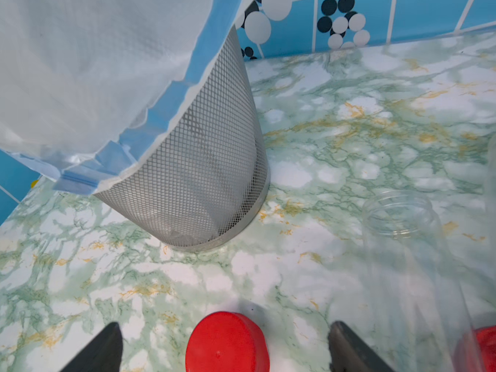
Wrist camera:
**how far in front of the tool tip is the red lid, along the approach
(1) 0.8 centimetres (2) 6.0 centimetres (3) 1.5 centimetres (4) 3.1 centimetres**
(2) 6.0 centimetres

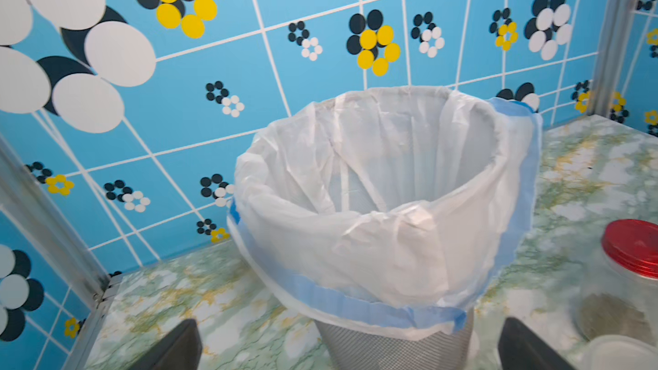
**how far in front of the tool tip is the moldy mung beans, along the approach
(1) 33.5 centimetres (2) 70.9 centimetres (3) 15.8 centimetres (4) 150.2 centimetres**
(3) 15.8 centimetres

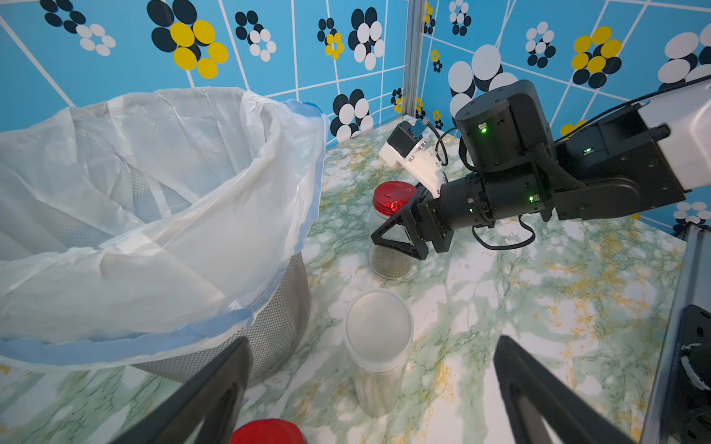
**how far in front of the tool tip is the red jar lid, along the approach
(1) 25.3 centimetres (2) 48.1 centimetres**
(1) 25.3 centimetres

